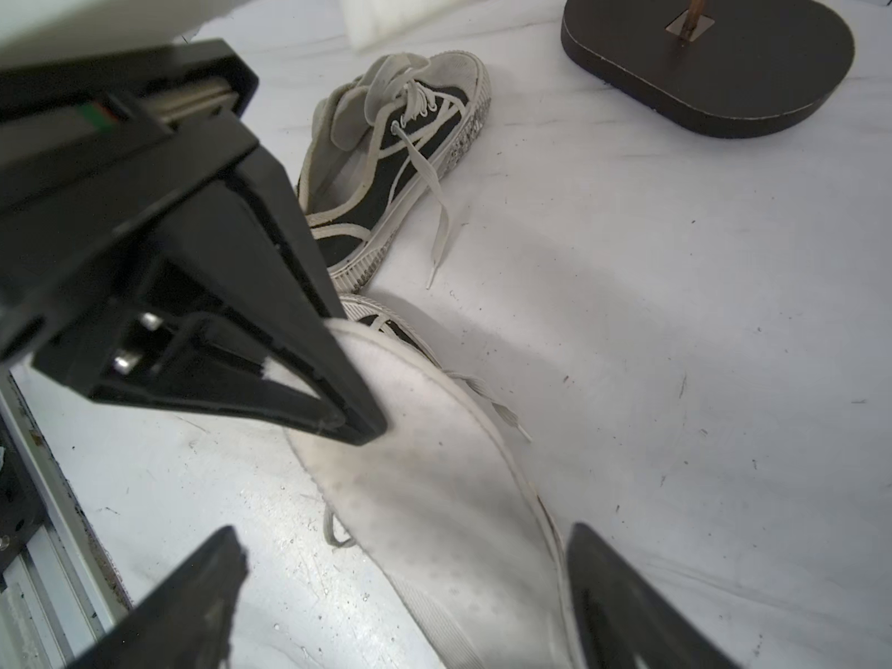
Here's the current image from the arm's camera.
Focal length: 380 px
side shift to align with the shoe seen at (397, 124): left by 4 millimetres
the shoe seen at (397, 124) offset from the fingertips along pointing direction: 242 millimetres
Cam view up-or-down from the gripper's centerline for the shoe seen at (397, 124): up
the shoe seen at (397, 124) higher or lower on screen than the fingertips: higher
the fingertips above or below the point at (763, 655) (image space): above
